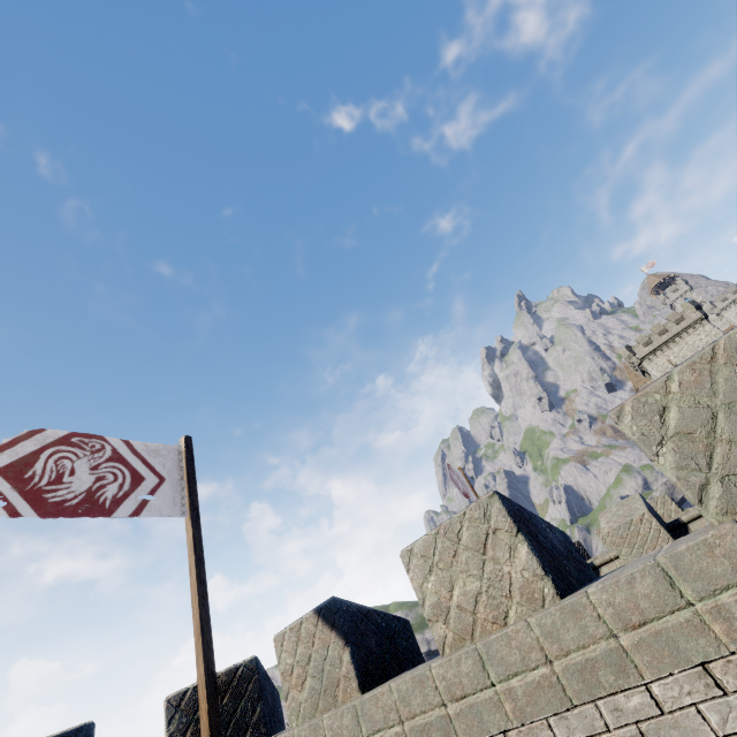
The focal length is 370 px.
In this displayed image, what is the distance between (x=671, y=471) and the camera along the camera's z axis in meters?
2.72

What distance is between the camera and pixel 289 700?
14.9ft

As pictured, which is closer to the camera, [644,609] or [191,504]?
[644,609]

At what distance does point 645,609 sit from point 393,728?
2490mm

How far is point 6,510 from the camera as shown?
4602mm

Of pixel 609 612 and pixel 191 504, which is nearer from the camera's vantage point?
pixel 609 612

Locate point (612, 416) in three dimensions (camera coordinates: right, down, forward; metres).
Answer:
(2.03, 0.40, 3.07)

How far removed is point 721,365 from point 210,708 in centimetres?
664

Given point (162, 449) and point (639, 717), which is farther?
point (162, 449)

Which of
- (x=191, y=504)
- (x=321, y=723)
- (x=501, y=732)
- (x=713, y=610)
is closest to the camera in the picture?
(x=713, y=610)

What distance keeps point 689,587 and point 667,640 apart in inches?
14.3

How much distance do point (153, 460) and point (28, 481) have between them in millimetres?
1706

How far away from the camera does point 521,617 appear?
3.13 metres

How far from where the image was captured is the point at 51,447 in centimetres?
543

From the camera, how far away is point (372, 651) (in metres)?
4.36

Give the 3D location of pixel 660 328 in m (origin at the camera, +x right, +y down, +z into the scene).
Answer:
(44.66, -6.08, 56.38)

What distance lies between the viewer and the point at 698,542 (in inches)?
92.3

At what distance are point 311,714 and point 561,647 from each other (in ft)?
10.8

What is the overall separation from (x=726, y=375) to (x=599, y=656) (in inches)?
85.4

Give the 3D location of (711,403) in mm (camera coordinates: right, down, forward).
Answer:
(2482, 254, 2670)

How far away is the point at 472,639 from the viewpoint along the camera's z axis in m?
3.34

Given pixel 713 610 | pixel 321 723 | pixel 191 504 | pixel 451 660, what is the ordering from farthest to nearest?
pixel 191 504
pixel 321 723
pixel 451 660
pixel 713 610

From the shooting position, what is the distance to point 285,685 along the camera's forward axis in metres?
4.66
